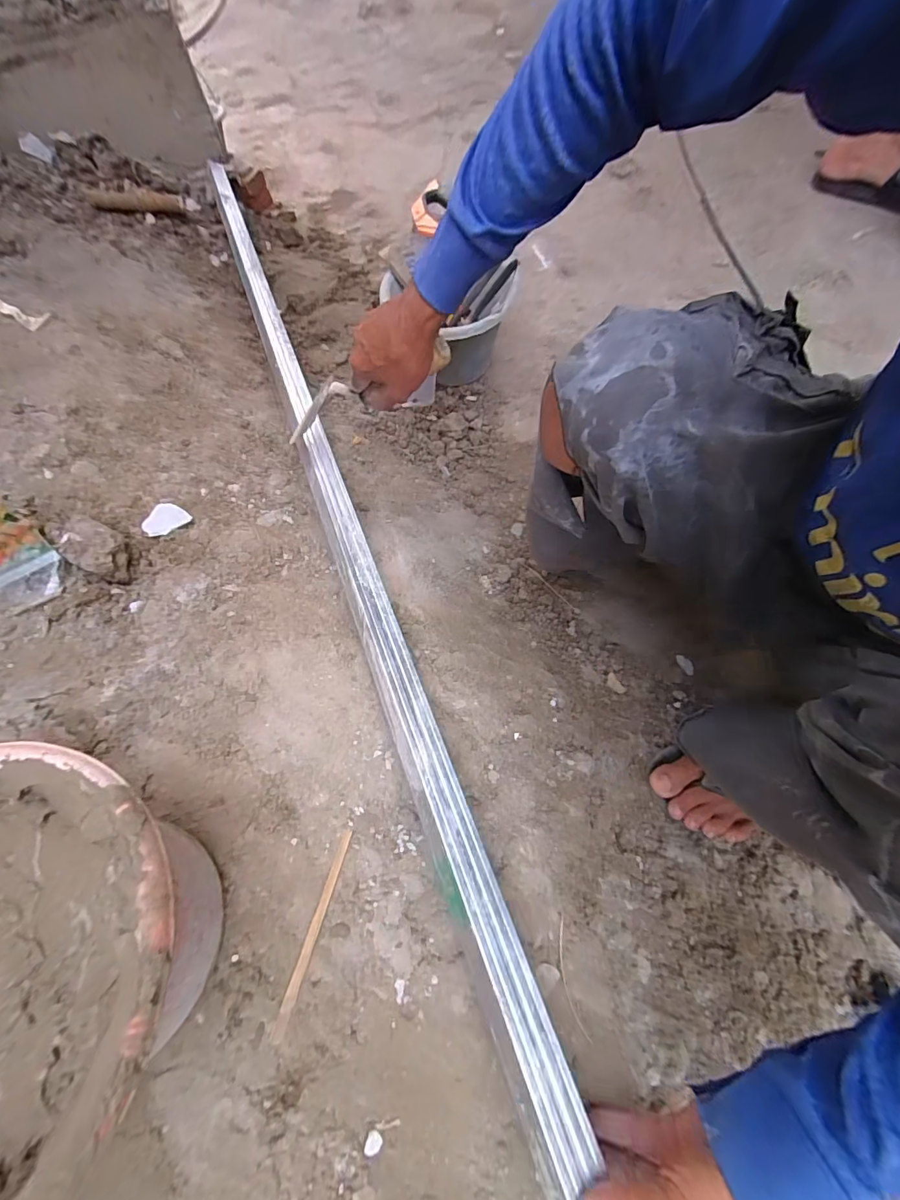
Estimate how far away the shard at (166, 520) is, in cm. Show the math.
Edge pixels: (142, 533), (187, 511)
Physical span ≈ 6.7 cm
Span in the image = √((187 − 142)² + (533 − 511)²) = 50 px
Focal length ≈ 450 px
Depth = focal length × physical span ÷ span in the image = 450 × 6.7 ÷ 50 = 60.3 cm
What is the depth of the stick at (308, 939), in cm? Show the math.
Edge pixels: (350, 829), (274, 1044)
Physical span ≈ 21.3 cm
Span in the image = √((350 − 274)² + (1044 − 829)²) = 228 px
Depth = focal length × physical span ÷ span in the image = 450 × 21.3 ÷ 228 = 42.0 cm
